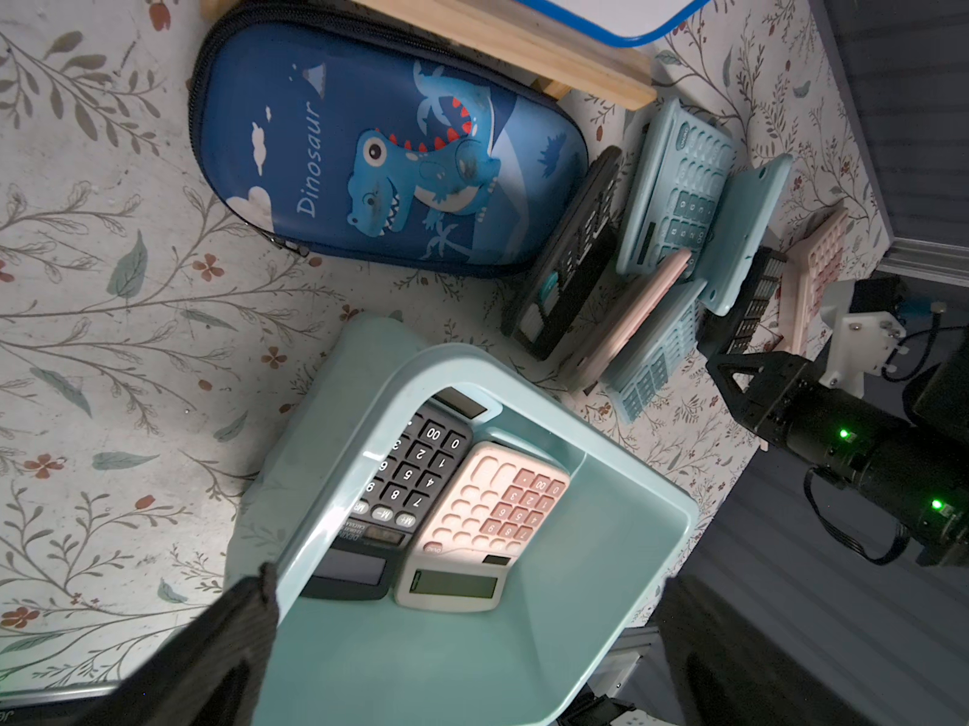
Is it true that advancing the gripper 10 cm would make its fingertips undershoot the blue dinosaur case at pixel x=384, y=153? Answer yes or no.
yes

From the camera's view, does the blue dinosaur case at pixel x=384, y=153 sit left or right of the gripper?
left

From the camera's viewpoint, is the pink calculator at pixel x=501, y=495 to the left of the gripper? Answer yes or no.
no

The pink calculator remains still. In the picture, must the blue dinosaur case at pixel x=384, y=153 travel down or up to get to it?
down

Looking at this image, if the gripper moves 50 cm forward, will the fingertips travel beyond the pink calculator? Answer yes or no.
yes

